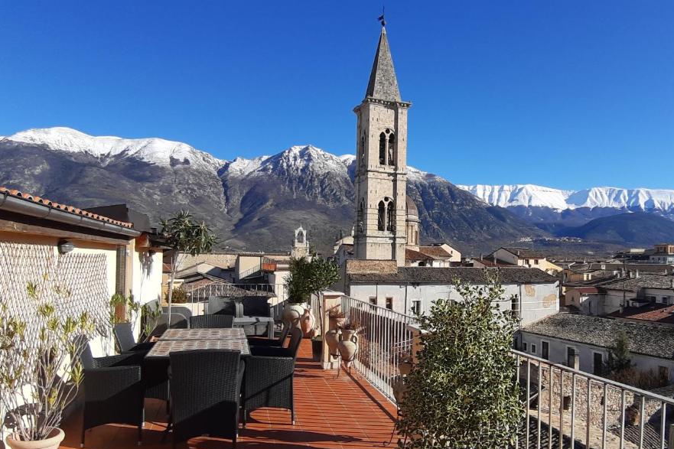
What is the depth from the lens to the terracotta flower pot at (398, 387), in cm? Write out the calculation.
Opposite edges: (398, 375), (399, 403)
Physical size across the line of sight: about 25.9 cm
Apparent size = sqrt((399 - 398)^2 + (403 - 375)^2) = 28 px
Focal length: about 490 px
Distance = focal length * physical size / apparent size = 490 * 25.9 / 28 = 453.2 cm
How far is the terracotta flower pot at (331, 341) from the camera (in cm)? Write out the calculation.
Opposite edges: (332, 329), (332, 355)
Physical size across the line of sight: about 36.9 cm
Apparent size = 355 - 329 = 26 px
Distance = focal length * physical size / apparent size = 490 * 36.9 / 26 = 695.4 cm
